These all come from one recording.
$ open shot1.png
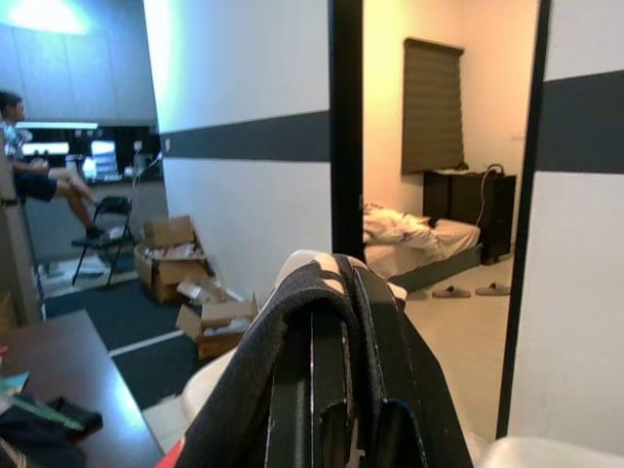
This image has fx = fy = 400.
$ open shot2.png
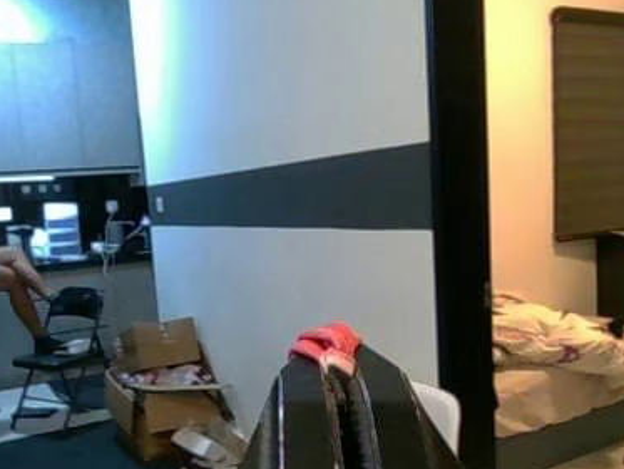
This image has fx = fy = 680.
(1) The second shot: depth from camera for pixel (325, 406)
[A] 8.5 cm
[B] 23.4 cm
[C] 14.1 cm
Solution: [A]
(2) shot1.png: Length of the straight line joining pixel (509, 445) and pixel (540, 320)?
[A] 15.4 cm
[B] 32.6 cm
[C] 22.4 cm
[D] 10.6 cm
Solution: [B]
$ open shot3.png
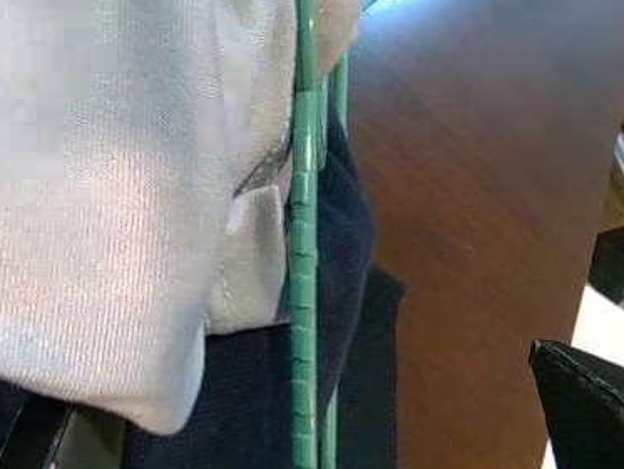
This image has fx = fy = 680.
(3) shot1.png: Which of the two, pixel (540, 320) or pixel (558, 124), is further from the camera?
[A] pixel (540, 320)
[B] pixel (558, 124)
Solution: [A]
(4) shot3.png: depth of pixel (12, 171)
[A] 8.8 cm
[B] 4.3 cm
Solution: [A]
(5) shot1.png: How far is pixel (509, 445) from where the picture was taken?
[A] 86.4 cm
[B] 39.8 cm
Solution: [A]
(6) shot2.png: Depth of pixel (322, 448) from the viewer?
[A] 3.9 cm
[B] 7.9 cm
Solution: [B]
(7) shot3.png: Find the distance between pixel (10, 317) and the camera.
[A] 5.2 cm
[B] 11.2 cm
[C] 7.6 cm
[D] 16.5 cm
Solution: [C]
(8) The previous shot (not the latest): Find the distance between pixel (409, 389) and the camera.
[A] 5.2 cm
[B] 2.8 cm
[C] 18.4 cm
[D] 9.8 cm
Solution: [D]
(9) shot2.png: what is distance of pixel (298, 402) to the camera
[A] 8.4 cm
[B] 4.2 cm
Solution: [A]
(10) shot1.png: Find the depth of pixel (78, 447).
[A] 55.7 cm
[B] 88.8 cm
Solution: [A]
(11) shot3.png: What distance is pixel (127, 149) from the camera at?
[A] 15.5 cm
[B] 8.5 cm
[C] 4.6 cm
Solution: [B]
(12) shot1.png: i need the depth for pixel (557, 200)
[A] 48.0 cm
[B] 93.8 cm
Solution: [B]
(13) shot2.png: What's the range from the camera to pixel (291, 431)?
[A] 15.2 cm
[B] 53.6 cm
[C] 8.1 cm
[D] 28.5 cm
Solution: [C]
